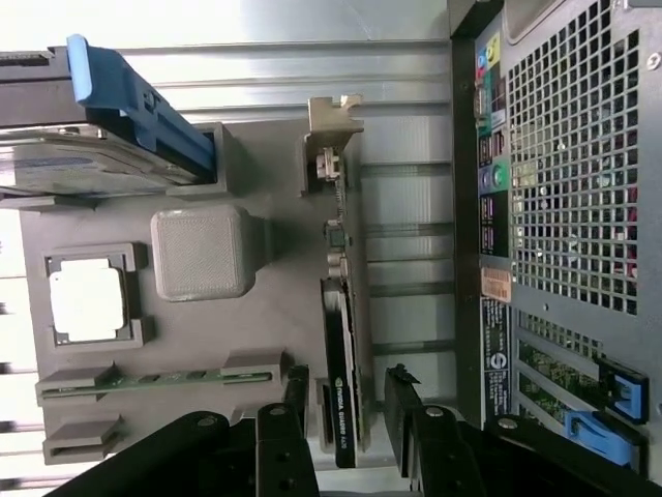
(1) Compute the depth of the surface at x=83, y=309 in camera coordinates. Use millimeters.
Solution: 244 millimeters
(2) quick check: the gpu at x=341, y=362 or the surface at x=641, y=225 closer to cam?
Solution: The surface at x=641, y=225
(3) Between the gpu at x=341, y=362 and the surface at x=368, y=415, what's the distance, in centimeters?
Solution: 10.4 centimeters
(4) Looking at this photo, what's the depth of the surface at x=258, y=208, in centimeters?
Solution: 26.2 centimeters
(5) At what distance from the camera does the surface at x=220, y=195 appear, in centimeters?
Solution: 23.5 centimeters
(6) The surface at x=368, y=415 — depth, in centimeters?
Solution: 27.6 centimeters
